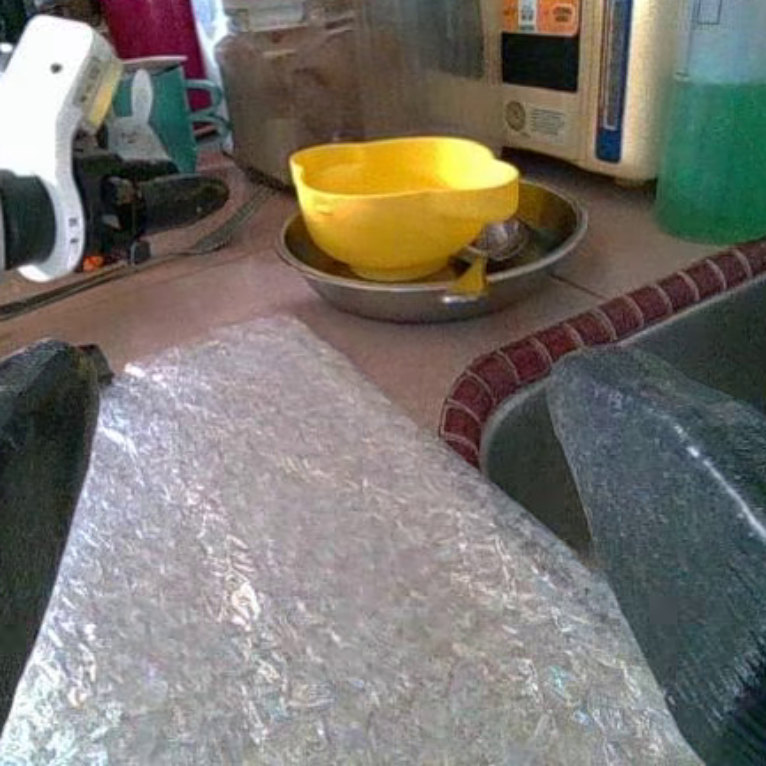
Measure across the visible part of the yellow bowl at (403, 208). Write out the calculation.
True size ≈ 11.1 cm
Edge pixels: (303, 217), (517, 200)
Size in pixels = √((517 − 303)² + (217 − 200)²) = 215 px
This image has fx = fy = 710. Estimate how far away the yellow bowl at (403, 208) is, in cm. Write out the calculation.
Distance from the camera = focal length × true size ÷ size in pixels = 710 × 11.1 ÷ 215 = 36.7 cm
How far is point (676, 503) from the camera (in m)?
0.070
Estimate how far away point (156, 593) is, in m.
0.210
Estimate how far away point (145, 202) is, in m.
0.371
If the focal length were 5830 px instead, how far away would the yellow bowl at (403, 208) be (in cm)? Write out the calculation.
Distance from the camera = focal length × true size ÷ size in pixels = 5830 × 11.1 ÷ 215 = 301.0 cm
